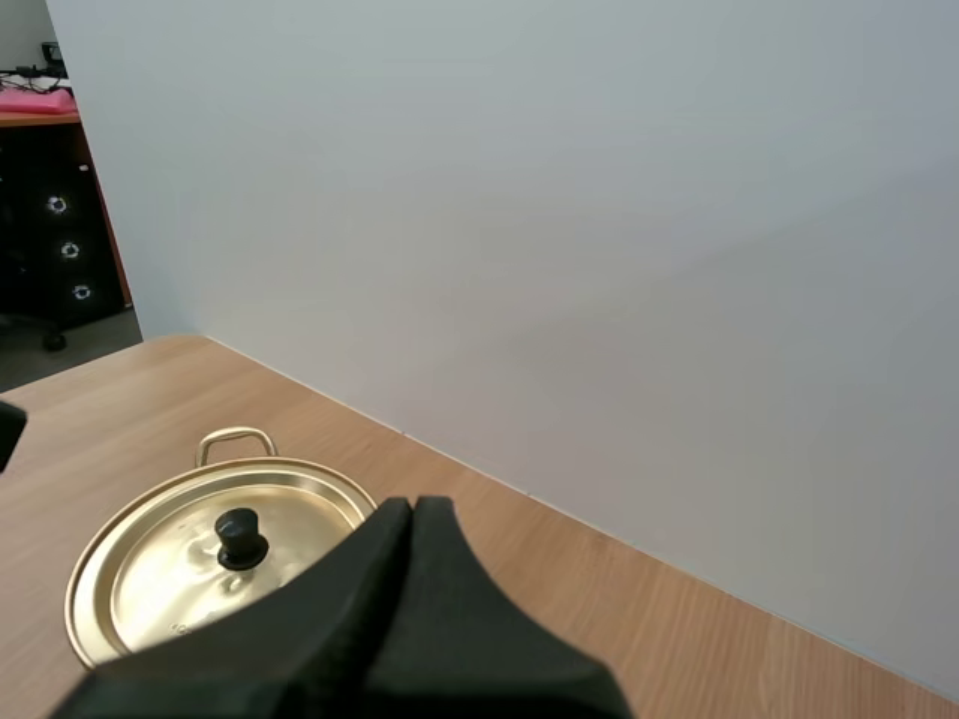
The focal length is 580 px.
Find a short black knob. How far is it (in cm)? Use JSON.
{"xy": [244, 547], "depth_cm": 32.0}
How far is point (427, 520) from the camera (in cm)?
10.8
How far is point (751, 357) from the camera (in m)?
0.355
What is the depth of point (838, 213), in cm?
30.0
